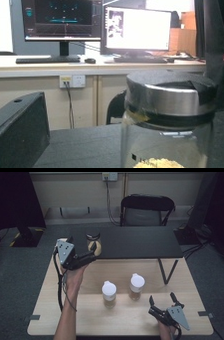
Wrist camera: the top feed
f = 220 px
Q: Is the surface at (56,58) or is the jar located at (168,139) the farther one from the camera?
(A) the jar located at (168,139)
(B) the surface at (56,58)
A: B
Q: Estimate depth: the surface at (105,130).
(A) 153 millimetres
(B) 42 millimetres
(C) 80 millimetres
(D) 294 millimetres
A: D
Q: Does the surface at (106,57) lie beyond 810 millimetres of the camera?
(A) Yes
(B) No
A: A
Q: Please report the distance between the lens and the surface at (218,122).
(A) 323 millimetres
(B) 120 millimetres
(C) 197 millimetres
(D) 73 millimetres
A: A
Q: Which one's further back, the surface at (54,145) or the surface at (166,138)?
(A) the surface at (54,145)
(B) the surface at (166,138)
A: A
Q: The surface at (88,32) — depth?
(A) 842 millimetres
(B) 396 millimetres
(C) 1788 millimetres
A: C
Q: Length of the straight line joining the jar located at (168,139) and the surface at (106,57)?
(A) 815 millimetres
(B) 1793 millimetres
A: B
